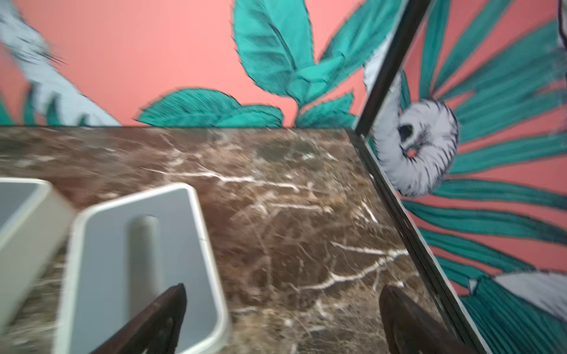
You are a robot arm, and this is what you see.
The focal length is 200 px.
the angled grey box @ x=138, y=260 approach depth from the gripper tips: 8.6 centimeters
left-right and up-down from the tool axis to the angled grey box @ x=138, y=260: Left 14.8 centimeters / down 7.0 centimeters
